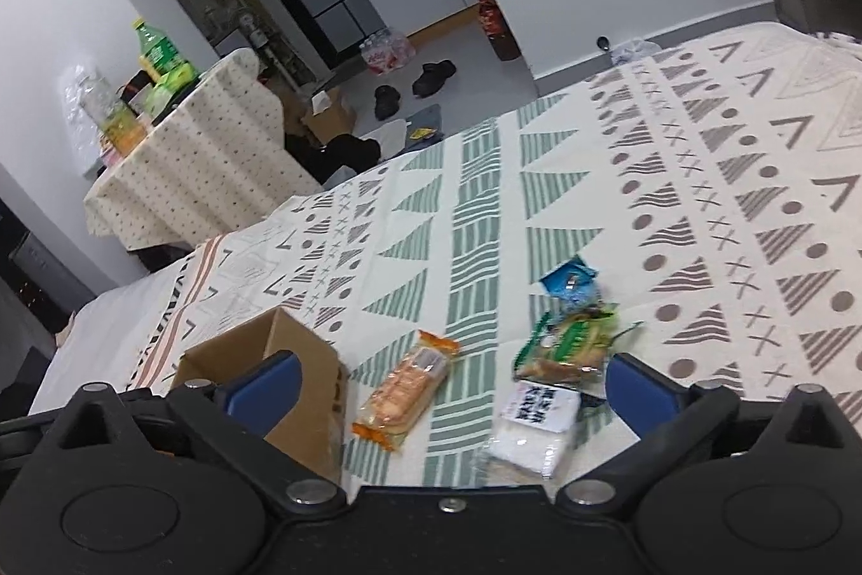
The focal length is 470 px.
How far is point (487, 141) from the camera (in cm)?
59.8
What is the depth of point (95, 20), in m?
1.35
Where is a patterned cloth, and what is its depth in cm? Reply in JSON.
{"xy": [214, 167], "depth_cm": 92.5}
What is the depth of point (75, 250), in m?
1.41
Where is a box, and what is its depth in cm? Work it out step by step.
Pixel: (334, 121)
Endpoints: (310, 130), (346, 107)
Apparent size = sqrt((346 - 310)^2 + (130 - 107)^2) = 43 px
True size: about 20.2 cm
Depth = focal length * true size / apparent size = 470 * 20.2 / 43 = 220.8 cm
